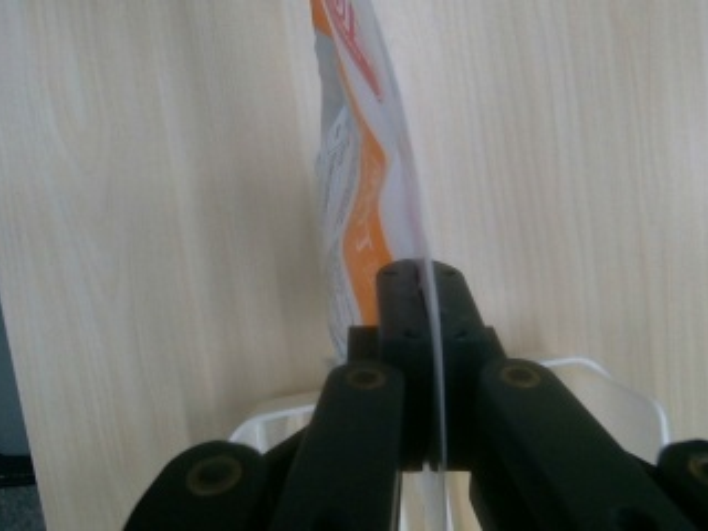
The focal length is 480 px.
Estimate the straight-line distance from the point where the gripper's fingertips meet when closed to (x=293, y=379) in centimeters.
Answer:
21.8

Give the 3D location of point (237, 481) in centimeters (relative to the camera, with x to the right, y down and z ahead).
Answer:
(-1.3, 2.4, 5.4)

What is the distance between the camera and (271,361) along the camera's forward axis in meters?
0.311

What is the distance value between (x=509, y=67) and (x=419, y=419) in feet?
0.986

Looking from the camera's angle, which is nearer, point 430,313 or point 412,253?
point 430,313

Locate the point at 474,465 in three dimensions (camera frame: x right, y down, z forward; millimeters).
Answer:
(19, 31, 73)

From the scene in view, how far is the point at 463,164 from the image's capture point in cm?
31.7

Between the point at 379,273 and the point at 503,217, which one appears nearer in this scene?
the point at 379,273

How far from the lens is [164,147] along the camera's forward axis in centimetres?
29.6

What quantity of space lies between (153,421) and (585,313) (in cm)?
29.7

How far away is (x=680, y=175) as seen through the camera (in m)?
0.337

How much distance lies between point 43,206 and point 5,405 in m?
0.169

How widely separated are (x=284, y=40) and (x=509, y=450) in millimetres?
297

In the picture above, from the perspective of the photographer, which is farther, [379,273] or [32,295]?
[32,295]

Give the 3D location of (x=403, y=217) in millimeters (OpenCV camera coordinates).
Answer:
(12, -11, 110)

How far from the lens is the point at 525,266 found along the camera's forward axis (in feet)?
1.071

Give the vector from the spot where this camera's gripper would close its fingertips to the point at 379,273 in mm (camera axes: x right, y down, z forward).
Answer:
(-7, -5, -1)

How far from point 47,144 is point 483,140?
0.883ft

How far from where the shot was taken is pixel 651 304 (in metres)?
0.340

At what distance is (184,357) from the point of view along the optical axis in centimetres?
30.5

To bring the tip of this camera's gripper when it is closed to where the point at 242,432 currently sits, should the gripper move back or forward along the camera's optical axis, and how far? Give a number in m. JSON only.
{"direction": "forward", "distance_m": 0.147}

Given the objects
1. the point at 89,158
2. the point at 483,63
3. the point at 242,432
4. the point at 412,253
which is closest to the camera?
the point at 412,253

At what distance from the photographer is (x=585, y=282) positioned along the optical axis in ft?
1.091

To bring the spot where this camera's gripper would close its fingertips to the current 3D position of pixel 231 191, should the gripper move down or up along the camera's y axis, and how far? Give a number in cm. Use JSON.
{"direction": "up", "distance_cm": 5.3}

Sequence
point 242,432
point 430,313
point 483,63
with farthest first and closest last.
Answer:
1. point 483,63
2. point 242,432
3. point 430,313

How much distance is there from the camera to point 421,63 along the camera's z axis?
1.018 feet
